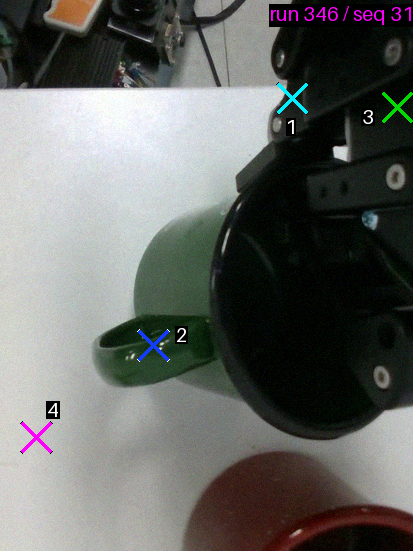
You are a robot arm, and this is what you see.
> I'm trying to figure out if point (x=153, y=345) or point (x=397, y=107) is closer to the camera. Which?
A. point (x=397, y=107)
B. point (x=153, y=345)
A. point (x=397, y=107)
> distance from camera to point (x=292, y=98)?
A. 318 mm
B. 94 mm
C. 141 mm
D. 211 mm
C. 141 mm
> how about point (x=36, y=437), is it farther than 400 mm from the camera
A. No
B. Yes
A. No
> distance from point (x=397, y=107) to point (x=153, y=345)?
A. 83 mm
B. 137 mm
A. 83 mm
